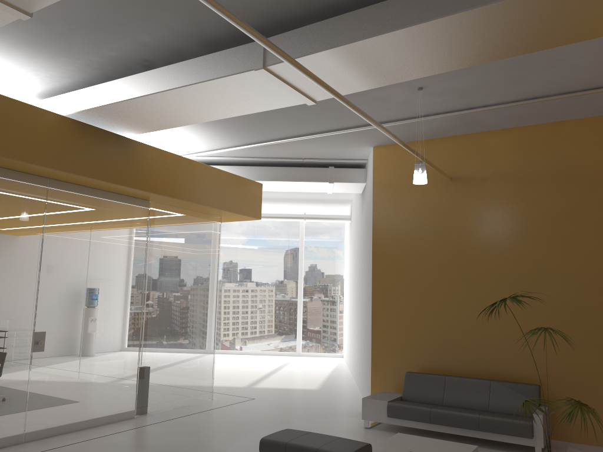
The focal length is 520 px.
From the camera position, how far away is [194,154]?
32.4 feet

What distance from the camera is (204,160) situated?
1040cm

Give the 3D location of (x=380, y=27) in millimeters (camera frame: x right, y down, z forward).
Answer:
(662, -1673, 4396)

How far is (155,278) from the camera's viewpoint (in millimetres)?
8247

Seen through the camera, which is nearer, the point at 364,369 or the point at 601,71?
the point at 601,71

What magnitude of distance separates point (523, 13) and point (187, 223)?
20.7 feet

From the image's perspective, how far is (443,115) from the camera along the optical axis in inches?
292

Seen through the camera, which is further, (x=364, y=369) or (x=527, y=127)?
(x=364, y=369)

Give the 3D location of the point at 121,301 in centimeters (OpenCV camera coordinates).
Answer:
(-265, 110, 767)

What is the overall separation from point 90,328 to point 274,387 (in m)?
4.64

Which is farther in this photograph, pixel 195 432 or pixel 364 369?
pixel 364 369

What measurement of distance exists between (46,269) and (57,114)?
197 cm

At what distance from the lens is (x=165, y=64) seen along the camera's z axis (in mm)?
6117

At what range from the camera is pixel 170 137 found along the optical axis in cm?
895

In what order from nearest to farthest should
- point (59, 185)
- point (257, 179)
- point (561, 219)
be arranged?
point (59, 185), point (561, 219), point (257, 179)

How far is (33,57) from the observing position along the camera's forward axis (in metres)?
6.03

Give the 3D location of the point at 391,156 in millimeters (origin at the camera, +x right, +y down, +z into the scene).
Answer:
(1542, -1199, 8970)

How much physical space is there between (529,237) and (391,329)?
8.41 feet

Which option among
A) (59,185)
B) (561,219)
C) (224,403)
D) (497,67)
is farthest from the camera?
(224,403)

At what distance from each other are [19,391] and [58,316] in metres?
0.98

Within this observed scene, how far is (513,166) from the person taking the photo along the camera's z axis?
25.9ft

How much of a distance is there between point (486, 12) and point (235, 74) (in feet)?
7.83

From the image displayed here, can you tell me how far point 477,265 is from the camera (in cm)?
798
